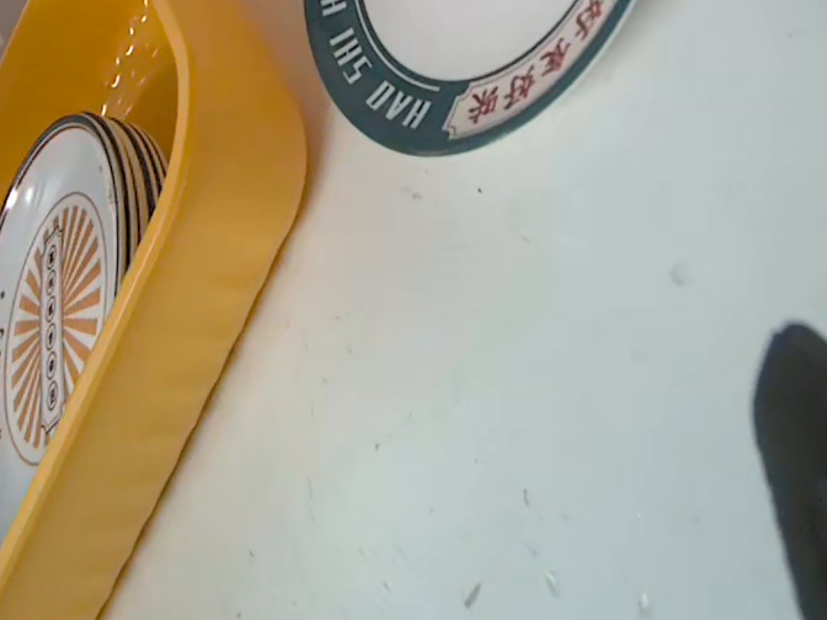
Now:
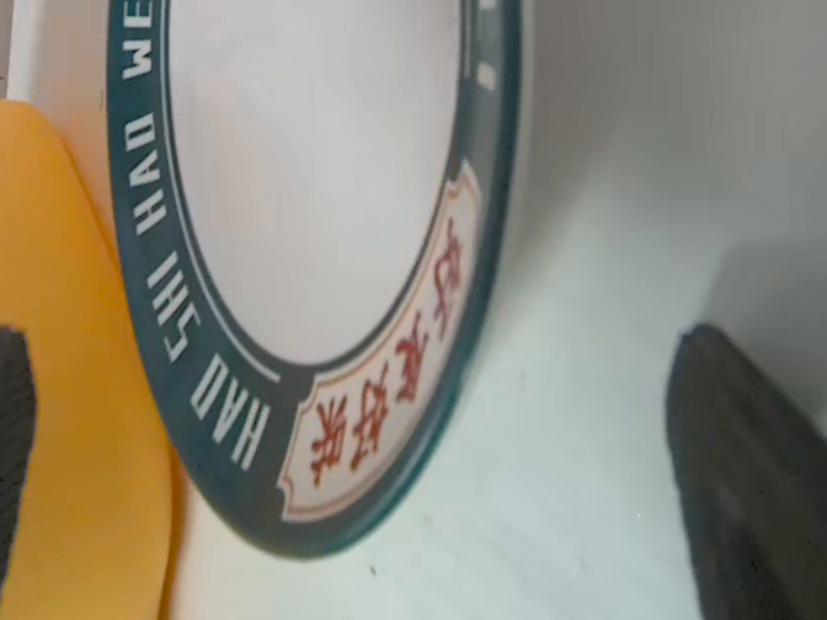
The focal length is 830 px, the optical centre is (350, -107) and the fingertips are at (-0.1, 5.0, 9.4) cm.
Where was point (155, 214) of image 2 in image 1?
[338, 5]
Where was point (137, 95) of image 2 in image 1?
out of view
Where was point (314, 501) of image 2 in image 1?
[469, 129]
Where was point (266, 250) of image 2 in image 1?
[433, 26]
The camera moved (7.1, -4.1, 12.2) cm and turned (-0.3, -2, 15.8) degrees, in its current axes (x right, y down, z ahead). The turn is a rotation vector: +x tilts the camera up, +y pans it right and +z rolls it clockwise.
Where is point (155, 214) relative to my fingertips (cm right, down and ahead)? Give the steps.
In image 1: (338, 5)
Lens distortion: small
With the camera's turn undone = (338, 5) rotated by (0.3, 2, -15.8) degrees = (397, -4)
Disparity in x = 397 − 155 = 242 px
Pixels from centre = 397 − 350 = 47 px
Depth = (focal length × move right − pixels from centre × move ahead) ÷ disparity = (830 × 7.1 − 47 × 12.2) ÷ 242 = (5893 − 573.4) ÷ 242 = 5319.6 ÷ 242 = 22.0 cm
Right of the camera ≈ -5.2 cm
Down from the camera ≈ 8.0 cm
Offset = (right, down, depth) − fingertips = (-5.2, 8.0, 22.0) − (-0.1, 5.0, 9.4) = (-5.1, 3.0, 12.6) cm
Between the fingers? no
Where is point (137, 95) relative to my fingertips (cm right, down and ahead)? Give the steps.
In image 1: out of view, so can't triangulate
Estimated depth ≈ 24.1 cm
Right of the camera ≈ -6.2 cm
Down from the camera ≈ 5.5 cm
Offset = (right, down, depth) − fingertips = (-6.2, 5.5, 24.1) − (-0.1, 5.0, 9.4) = (-6.1, 0.5, 14.7) cm
Between the fingers? no
